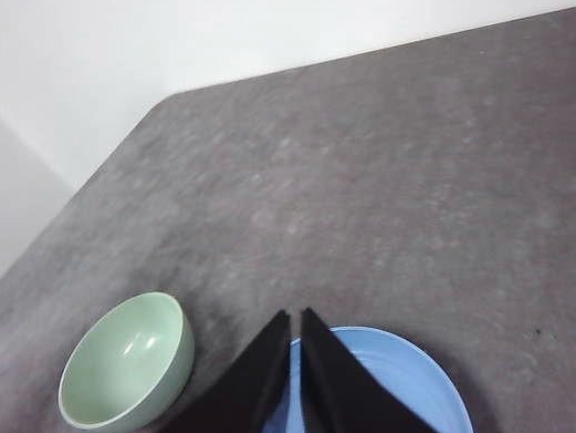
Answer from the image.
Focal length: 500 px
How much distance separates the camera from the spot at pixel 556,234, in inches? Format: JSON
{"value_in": 16.1}

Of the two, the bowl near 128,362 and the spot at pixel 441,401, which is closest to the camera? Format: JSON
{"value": "spot at pixel 441,401"}

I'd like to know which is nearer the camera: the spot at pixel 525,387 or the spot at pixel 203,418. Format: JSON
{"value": "spot at pixel 203,418"}

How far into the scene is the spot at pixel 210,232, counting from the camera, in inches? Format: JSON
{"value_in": 25.2}

